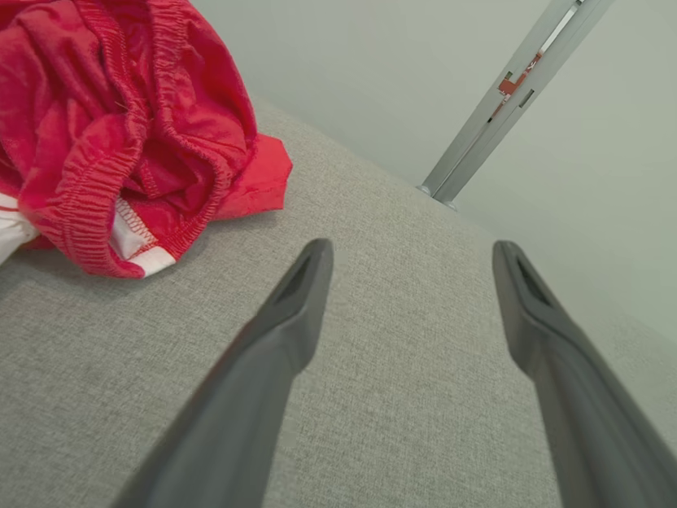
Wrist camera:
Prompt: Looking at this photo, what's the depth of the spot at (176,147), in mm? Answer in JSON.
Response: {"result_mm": 219}

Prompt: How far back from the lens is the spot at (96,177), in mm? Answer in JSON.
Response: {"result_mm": 183}

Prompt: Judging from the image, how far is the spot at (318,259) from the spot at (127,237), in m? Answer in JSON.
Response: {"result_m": 0.162}

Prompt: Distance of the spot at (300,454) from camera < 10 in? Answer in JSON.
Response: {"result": true}

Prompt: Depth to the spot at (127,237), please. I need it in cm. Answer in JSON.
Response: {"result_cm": 22.4}

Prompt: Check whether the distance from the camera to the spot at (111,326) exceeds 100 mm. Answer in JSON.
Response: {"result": true}

